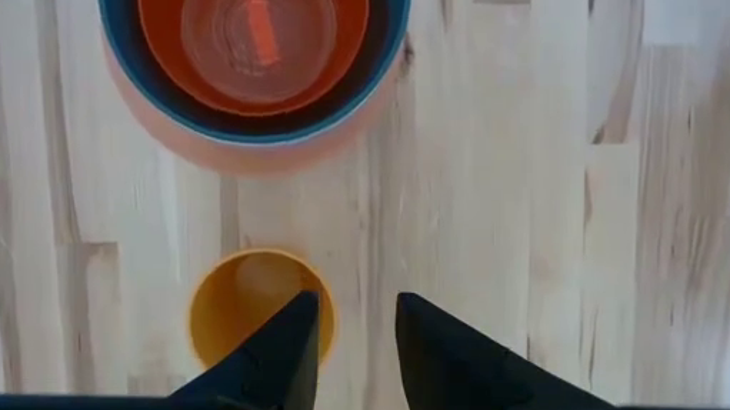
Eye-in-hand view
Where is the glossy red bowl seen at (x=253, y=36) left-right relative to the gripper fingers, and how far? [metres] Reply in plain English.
The lateral shift required before the jaws line up with the glossy red bowl seen at (x=253, y=36) is 0.052 metres left.
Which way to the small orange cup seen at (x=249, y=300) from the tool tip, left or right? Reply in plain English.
For alignment with the small orange cup seen at (x=249, y=300), the direction of travel is left.
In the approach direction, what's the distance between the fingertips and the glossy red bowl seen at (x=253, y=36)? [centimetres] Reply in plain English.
Looking down the gripper's axis, the fingertips are behind the glossy red bowl seen at (x=253, y=36) by 25.1 centimetres.
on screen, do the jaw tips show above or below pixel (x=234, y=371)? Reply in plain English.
In the photo, the jaw tips are above pixel (x=234, y=371).
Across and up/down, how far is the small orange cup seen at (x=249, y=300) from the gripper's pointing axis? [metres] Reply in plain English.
Aligning the claw with the small orange cup seen at (x=249, y=300) in gripper coordinates takes 0.057 metres left and 0.107 metres down.
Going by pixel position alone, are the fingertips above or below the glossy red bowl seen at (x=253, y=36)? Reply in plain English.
In the 2D image, the fingertips are below the glossy red bowl seen at (x=253, y=36).
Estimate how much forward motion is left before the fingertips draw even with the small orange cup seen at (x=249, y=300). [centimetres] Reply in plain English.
Along the gripper's pointing direction, the small orange cup seen at (x=249, y=300) lies ahead of the fingertips by 20.6 centimetres.
